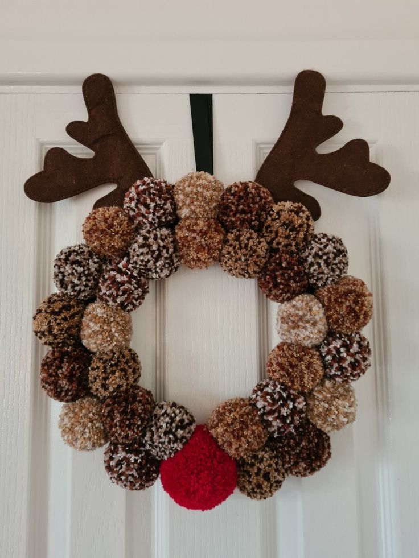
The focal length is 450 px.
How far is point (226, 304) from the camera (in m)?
0.578
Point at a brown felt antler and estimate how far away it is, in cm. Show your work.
Location: (311, 162)
Opposite edges: (295, 79), (352, 195)
Apparent size = sqrt((352 - 295)^2 + (195 - 79)^2) = 129 px
Real size: about 16.3 cm
Distance from the camera = focal length * real size / apparent size = 450 * 16.3 / 129 = 56.9 cm
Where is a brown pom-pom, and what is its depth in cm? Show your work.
Location: (237, 428)
Opposite edges: (222, 403), (253, 453)
Apparent size = sqrt((253 - 222)^2 + (453 - 403)^2) = 59 px
Real size: about 6.7 cm
Distance from the camera = focal length * real size / apparent size = 450 * 6.7 / 59 = 51.1 cm
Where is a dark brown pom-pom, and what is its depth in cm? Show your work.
Location: (245, 206)
Opposite edges: (218, 217), (270, 194)
Apparent size = sqrt((270 - 218)^2 + (217 - 194)^2) = 57 px
Real size: about 6.8 cm
Distance from the camera = focal length * real size / apparent size = 450 * 6.8 / 57 = 53.7 cm
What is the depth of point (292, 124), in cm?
57.4
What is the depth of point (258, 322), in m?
0.585
